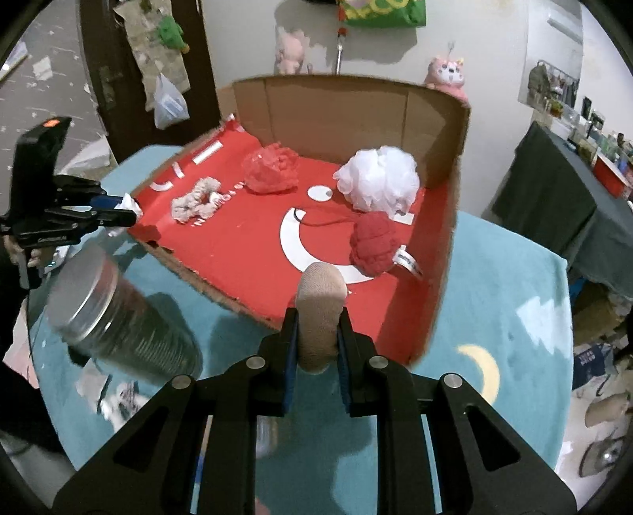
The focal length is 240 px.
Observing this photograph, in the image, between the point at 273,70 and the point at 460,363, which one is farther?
the point at 273,70

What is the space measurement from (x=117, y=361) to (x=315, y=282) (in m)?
0.130

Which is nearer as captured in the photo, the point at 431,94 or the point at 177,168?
the point at 431,94

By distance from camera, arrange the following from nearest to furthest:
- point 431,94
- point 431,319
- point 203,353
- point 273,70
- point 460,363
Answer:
point 431,319, point 460,363, point 203,353, point 431,94, point 273,70

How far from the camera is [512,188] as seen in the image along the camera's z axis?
81.8cm

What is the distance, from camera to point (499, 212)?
1.012 m

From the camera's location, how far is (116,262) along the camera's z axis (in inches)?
10.09

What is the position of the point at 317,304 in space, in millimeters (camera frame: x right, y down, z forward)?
(1, 22, 104)

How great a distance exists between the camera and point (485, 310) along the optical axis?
18.7 cm

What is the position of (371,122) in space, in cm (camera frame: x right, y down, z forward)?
(7.3, -16.6, 27.5)

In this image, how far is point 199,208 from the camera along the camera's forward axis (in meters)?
0.278

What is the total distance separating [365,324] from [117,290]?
0.176 metres

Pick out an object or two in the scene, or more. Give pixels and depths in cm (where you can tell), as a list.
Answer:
- beige rolled sock (320, 312): 10.2 cm
- metal lid (77, 290)
- teal tabletop (494, 317): 18.1 cm
- red-lined cardboard box (442, 253)

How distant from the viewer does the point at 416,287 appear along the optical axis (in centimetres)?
19.3

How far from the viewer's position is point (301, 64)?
0.937m

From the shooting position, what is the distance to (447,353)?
0.550ft

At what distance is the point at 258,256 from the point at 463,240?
0.229 metres

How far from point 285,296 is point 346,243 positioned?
83 mm
